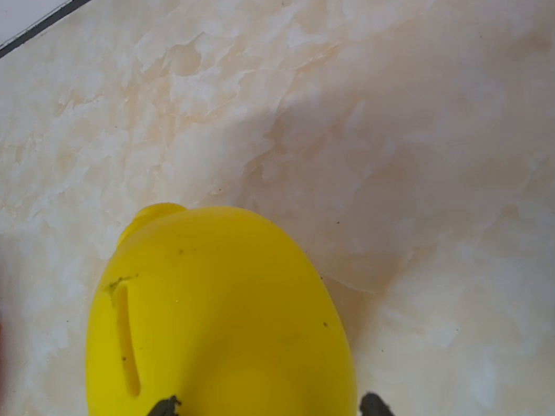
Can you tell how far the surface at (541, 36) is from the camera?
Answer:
16.6 cm.
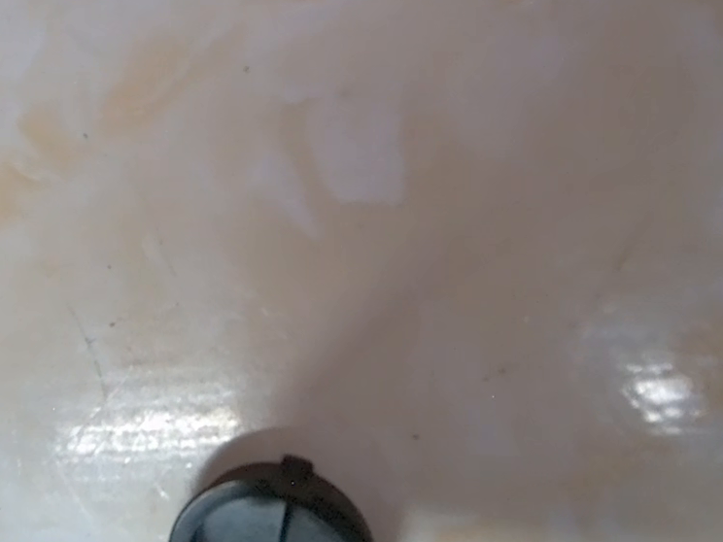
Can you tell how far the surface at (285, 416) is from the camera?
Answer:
11.2 cm.
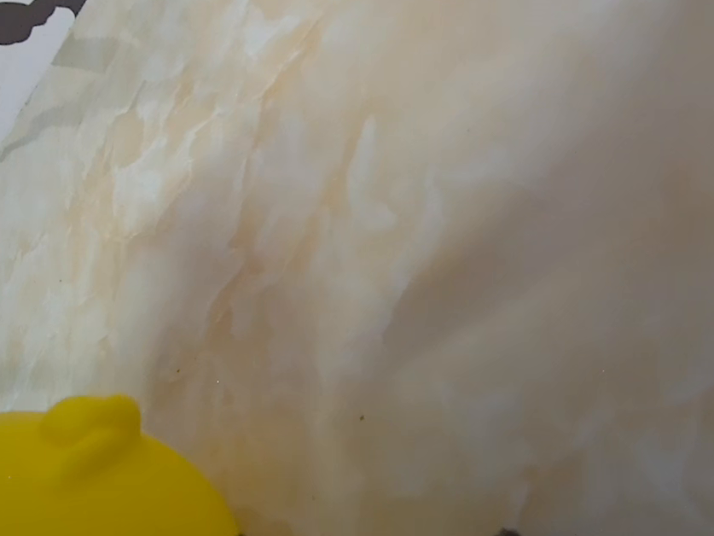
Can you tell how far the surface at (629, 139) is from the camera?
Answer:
9.2 cm.
